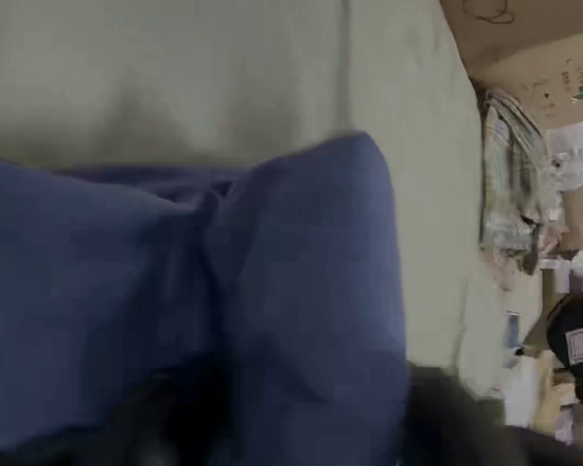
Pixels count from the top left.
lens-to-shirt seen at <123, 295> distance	10.6 centimetres
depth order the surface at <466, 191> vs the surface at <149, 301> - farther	the surface at <466, 191>
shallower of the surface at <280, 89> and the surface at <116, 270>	the surface at <116, 270>
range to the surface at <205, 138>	15.9 centimetres
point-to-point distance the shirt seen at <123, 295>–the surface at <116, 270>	1.0 centimetres
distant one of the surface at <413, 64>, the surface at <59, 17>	the surface at <413, 64>
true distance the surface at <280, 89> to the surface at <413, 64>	24.7 centimetres
